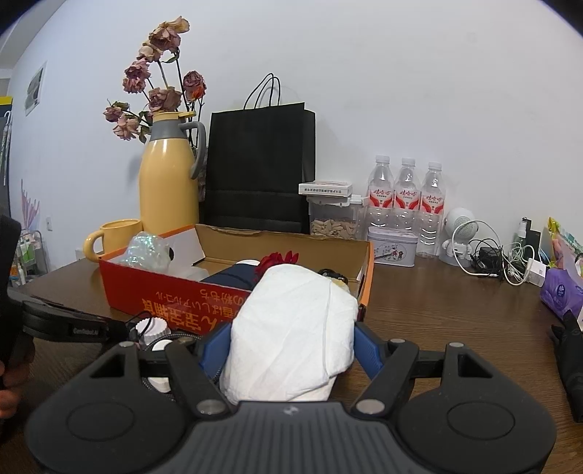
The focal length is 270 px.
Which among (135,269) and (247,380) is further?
(135,269)

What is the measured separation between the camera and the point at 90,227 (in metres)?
0.992

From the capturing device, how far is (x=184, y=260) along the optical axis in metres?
0.453

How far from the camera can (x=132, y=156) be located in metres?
0.812

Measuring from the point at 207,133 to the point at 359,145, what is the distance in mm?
425

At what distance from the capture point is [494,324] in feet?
0.972

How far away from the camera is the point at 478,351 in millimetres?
246

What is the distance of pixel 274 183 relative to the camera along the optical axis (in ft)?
1.894

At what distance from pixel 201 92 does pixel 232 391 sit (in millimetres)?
565

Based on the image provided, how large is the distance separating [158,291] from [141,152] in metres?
0.784

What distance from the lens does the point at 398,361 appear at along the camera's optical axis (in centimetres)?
7.9

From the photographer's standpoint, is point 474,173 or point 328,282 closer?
point 328,282

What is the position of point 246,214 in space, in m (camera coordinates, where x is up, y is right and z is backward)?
(0.113, -0.107, -0.619)

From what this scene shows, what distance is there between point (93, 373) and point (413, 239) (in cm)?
54.7

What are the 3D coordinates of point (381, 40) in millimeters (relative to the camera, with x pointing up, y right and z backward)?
(567, 228, -489)

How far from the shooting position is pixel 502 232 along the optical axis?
0.547 meters

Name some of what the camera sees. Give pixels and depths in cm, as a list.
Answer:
- black paper bag [261,164]: 57.8 cm
- yellow thermos jug [168,182]: 50.4 cm
- wooden table [456,310]: 34.2 cm

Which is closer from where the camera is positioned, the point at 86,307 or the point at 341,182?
the point at 86,307
